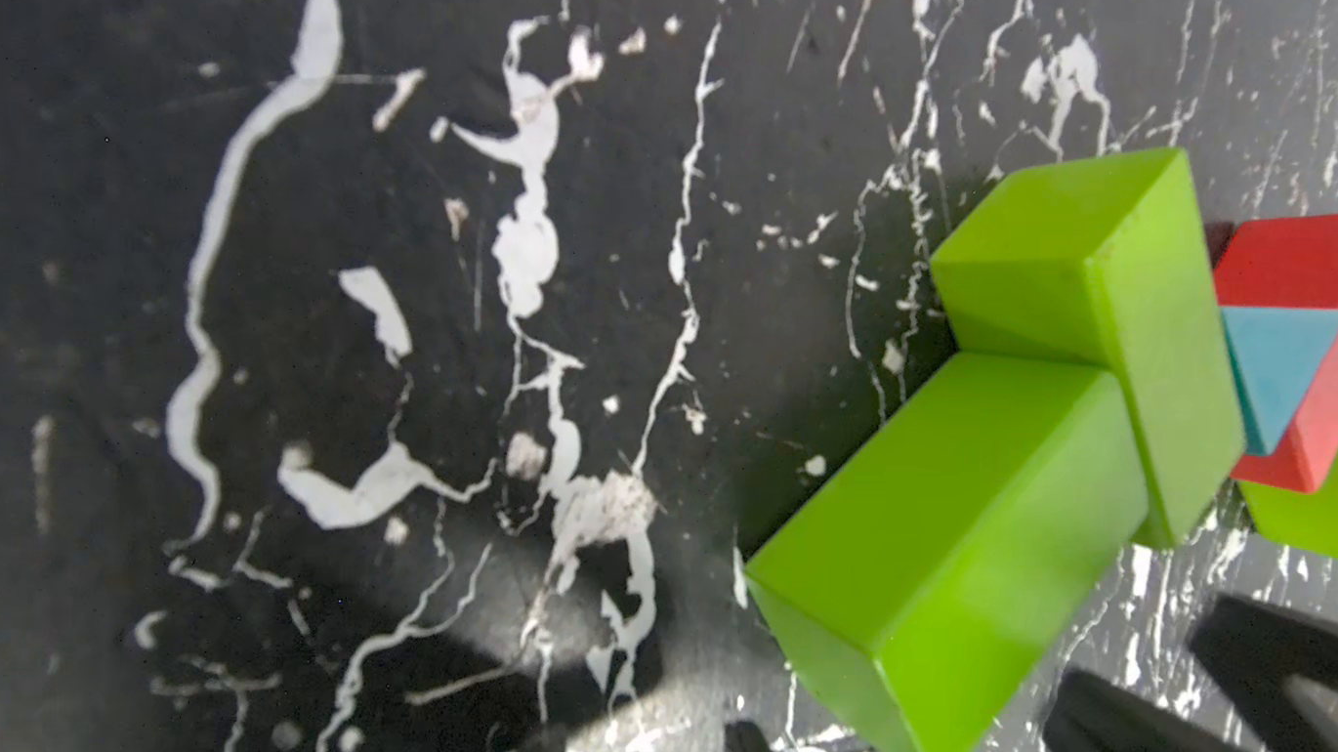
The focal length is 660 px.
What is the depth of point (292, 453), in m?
0.08
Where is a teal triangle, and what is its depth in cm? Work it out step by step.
Pixel: (1275, 342)
Edge pixels: (1282, 308), (1282, 437)
Size in the image = 437 − 308 = 129 px
Real size ≈ 2.3 cm
Distance from the camera = focal length × real size ÷ size in the image = 660 × 2.3 ÷ 129 = 11.8 cm
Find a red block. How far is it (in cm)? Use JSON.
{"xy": [1327, 261], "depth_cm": 14.9}
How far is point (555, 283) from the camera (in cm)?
8.8
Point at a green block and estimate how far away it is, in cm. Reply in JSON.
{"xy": [931, 569], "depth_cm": 8.9}
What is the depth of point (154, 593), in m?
0.07
